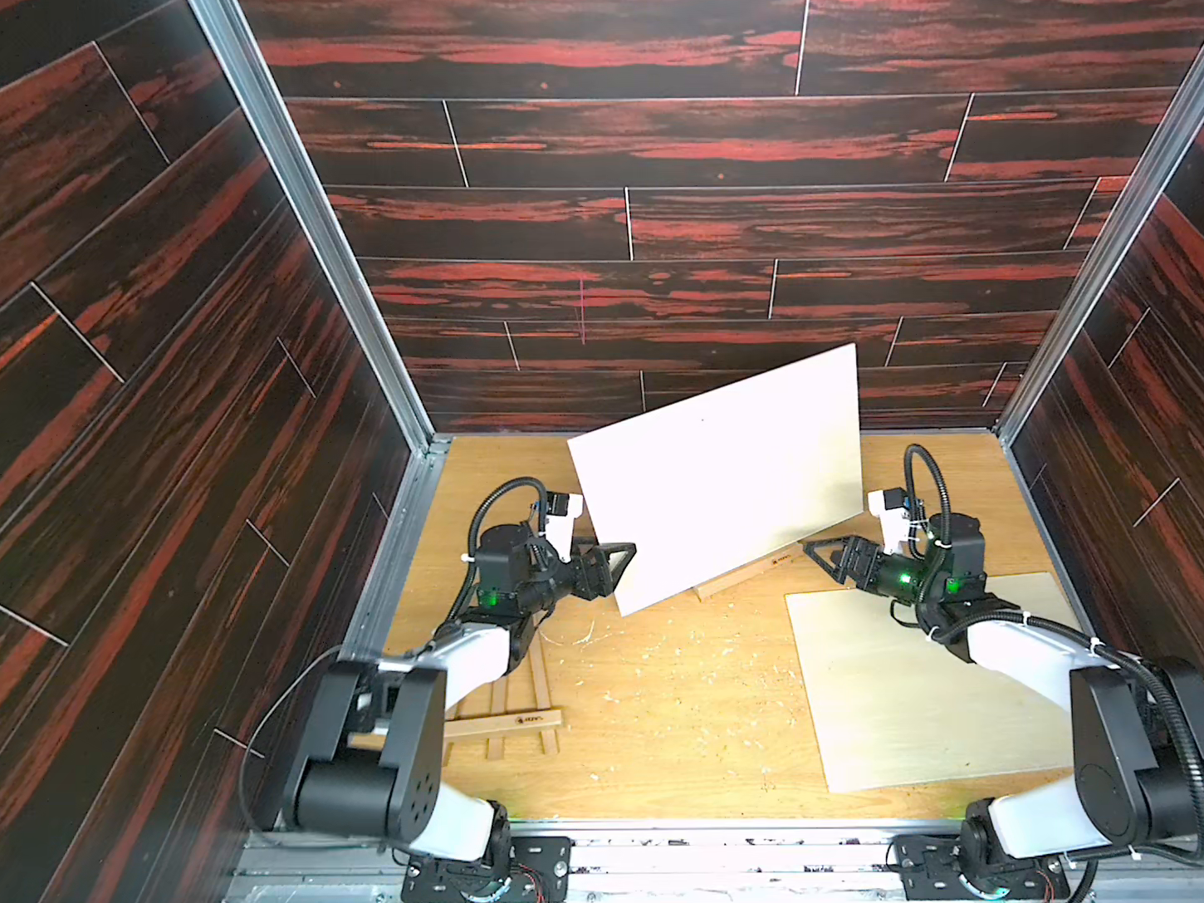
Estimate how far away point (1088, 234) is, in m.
0.927
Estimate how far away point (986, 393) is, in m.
1.185
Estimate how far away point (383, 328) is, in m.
1.056
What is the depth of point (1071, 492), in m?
1.046
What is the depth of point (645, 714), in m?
0.878
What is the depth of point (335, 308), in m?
0.975
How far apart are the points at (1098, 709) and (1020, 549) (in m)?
0.664
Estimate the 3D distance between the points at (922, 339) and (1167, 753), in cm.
76.8
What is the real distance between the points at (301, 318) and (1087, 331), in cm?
124.0
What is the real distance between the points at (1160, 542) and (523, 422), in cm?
107.6
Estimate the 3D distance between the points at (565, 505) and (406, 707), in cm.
37.2
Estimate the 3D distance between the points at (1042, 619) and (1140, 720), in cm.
14.4
